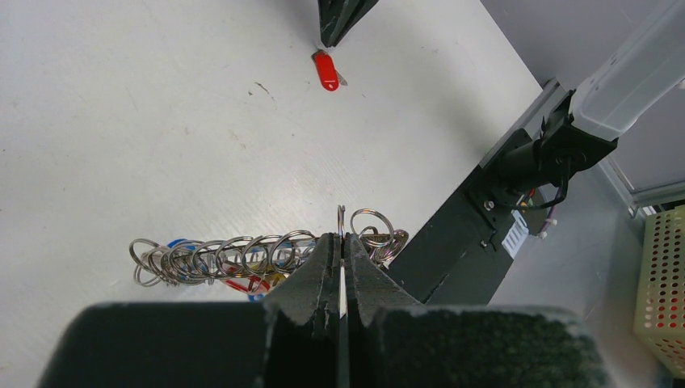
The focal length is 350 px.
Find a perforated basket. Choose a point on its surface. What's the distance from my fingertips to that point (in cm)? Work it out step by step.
Where the fingertips would meet: at (342, 241), depth ≈ 14.9 cm
Perforated basket: at (660, 306), depth ≈ 57.2 cm
Ahead = object depth − fingertip depth = 57.2 − 14.9 = 42.3 cm
Right of the fingertips ≈ 52.0 cm
Down from the fingertips ≈ 16.1 cm
Straight-line distance = √(ahead² + right² + down²) = √(42.3² + 52.0² + 16.1²) = 68.9 cm
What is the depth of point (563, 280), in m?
0.53
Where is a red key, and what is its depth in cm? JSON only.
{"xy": [321, 58], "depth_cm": 42.2}
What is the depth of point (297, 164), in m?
0.37
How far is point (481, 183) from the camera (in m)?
0.49
